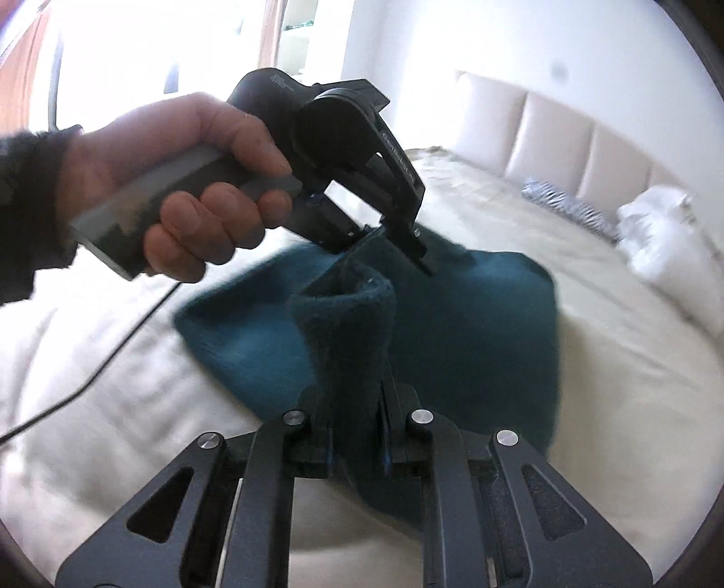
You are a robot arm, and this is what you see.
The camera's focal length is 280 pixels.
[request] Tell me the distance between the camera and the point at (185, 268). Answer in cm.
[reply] 10.6 centimetres
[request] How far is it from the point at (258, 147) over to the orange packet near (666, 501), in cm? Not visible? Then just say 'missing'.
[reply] missing
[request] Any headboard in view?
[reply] yes
